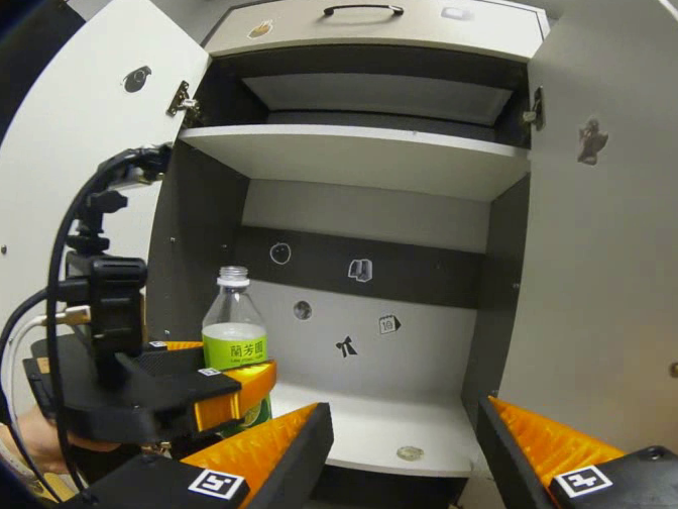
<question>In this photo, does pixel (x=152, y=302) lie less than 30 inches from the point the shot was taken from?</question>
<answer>yes</answer>
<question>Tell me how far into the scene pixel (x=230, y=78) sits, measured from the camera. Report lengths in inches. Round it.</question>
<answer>18 inches</answer>
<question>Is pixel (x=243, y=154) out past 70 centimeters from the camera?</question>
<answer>no</answer>
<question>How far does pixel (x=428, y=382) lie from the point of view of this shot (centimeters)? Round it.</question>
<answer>54 centimeters</answer>
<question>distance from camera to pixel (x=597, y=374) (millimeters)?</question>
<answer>136 millimeters</answer>
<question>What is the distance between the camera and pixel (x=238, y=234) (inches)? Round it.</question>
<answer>25 inches</answer>
